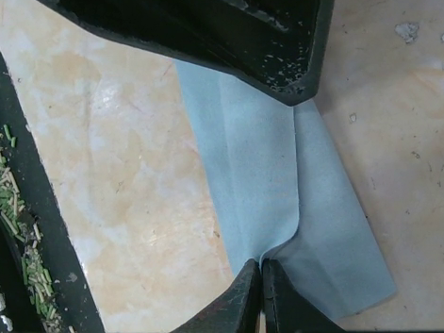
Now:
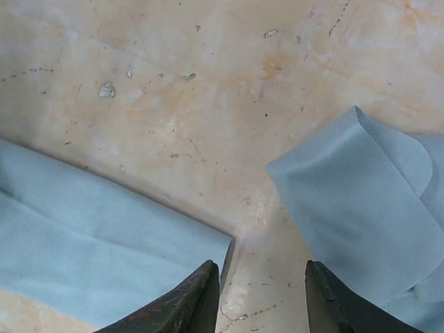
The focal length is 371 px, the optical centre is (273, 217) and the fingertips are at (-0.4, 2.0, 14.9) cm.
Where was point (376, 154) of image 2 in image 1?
out of view
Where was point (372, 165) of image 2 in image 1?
out of view
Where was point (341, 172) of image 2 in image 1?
out of view
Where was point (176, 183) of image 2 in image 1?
[392, 180]
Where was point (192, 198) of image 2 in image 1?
[395, 208]
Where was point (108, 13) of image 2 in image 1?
out of view
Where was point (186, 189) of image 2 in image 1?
[398, 193]
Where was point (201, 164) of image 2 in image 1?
[434, 185]
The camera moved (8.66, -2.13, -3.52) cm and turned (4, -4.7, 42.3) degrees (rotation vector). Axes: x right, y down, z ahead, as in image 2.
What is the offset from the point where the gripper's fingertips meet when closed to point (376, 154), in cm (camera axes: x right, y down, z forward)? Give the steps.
Same point in image 1: out of view, so can't triangulate
Depth by eye ≈ 13.9 cm
Right of the camera = (x - centre x) × depth / focal length = (376 - 273) × 13.9 / 371 = 3.9 cm
Down from the camera = (y - centre y) × depth / focal length = (154 - 217) × 13.9 / 371 = -2.4 cm
From the fingertips = (right, down, depth) - fingertips = (3.9, -2.4, 13.9) - (-0.4, 2.0, 14.9) = (4.3, -4.4, -1.0) cm
If I closed now, would that point be between the fingertips? no
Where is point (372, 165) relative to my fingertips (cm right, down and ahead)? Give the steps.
Same point in image 1: out of view, so can't triangulate
Depth by eye ≈ 14.1 cm
Right of the camera = (x - centre x) × depth / focal length = (372 - 273) × 14.1 / 371 = 3.8 cm
Down from the camera = (y - centre y) × depth / focal length = (165 - 217) × 14.1 / 371 = -2.0 cm
From the fingertips = (right, down, depth) - fingertips = (3.8, -2.0, 14.1) - (-0.4, 2.0, 14.9) = (4.2, -4.0, -0.8) cm
If I closed now, would that point be between the fingertips? no
